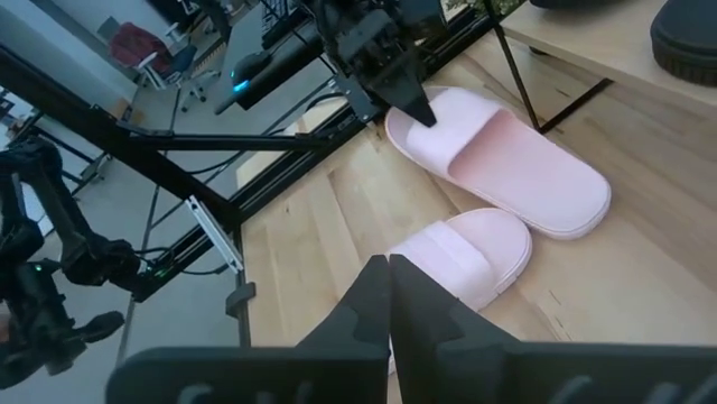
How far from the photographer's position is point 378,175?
21.65 inches

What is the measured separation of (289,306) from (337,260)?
9.4cm

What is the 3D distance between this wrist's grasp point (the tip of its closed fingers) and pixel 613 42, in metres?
0.26

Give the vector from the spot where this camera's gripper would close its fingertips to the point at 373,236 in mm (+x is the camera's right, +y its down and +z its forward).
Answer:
(14, 24, 379)

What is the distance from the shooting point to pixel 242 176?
30.28 inches

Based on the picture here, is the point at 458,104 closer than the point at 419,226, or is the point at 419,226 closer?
the point at 458,104

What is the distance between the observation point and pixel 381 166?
55.6 centimetres

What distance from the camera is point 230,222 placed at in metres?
0.68

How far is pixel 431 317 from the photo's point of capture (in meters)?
0.07

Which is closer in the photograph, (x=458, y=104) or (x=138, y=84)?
(x=458, y=104)

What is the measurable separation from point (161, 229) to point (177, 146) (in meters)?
2.88

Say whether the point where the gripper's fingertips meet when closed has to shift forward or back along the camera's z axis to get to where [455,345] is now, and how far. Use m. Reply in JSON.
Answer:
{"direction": "back", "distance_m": 0.051}

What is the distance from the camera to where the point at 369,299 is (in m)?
0.07

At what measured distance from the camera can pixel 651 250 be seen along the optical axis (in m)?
0.30

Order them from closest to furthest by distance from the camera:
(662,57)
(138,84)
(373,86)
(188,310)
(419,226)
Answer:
(662,57), (373,86), (419,226), (188,310), (138,84)

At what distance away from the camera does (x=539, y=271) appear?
1.131 ft

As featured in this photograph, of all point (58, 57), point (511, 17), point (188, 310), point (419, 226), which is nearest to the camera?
point (511, 17)

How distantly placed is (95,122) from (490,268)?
21.55 inches

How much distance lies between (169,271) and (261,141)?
0.34m

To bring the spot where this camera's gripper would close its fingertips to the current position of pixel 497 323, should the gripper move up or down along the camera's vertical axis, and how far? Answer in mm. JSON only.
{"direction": "down", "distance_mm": 93}

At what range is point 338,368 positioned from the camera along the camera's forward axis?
36 millimetres

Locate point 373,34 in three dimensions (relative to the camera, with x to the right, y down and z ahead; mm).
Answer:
(17, -153, 327)

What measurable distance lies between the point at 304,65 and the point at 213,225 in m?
0.48

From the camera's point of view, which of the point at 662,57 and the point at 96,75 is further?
the point at 96,75

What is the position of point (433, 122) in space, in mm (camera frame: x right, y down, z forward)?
(84, -88, 392)

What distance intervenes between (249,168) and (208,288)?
1680mm

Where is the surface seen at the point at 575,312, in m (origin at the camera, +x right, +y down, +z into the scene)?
(0.189, 0.093, 0.310)
